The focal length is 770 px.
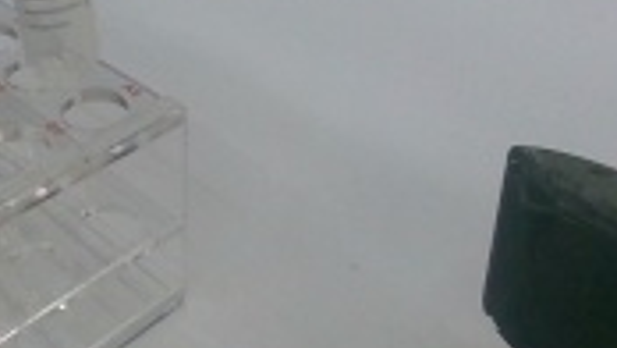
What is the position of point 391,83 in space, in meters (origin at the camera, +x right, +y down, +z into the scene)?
(0.032, -0.037, 0.334)

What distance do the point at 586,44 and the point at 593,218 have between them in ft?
0.994

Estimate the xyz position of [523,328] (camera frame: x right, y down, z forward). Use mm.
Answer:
(26, 19, 102)

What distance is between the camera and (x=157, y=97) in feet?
0.615

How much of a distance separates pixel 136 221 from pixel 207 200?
0.029 metres

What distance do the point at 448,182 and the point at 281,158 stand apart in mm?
59

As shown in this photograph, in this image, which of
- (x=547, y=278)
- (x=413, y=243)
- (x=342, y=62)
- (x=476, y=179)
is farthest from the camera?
(x=342, y=62)

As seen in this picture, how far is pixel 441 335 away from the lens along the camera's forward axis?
23.4 centimetres

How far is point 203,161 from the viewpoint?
0.921 feet

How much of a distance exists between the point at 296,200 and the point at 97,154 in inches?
4.41

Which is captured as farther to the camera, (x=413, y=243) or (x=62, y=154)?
(x=413, y=243)

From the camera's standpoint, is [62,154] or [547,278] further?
[62,154]

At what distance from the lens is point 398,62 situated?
0.348 meters

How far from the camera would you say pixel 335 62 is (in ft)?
1.124

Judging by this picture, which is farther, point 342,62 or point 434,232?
point 342,62

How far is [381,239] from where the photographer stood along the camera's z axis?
0.262 m

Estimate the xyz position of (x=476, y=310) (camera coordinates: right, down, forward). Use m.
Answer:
(0.049, 0.041, 0.243)

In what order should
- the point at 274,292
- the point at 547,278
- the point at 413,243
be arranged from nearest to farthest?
the point at 547,278 < the point at 274,292 < the point at 413,243

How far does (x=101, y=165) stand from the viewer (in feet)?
0.558

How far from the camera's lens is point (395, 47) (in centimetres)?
35.6

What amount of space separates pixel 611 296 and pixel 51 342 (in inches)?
6.45

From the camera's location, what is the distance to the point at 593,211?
91 mm

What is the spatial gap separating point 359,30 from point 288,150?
0.322ft
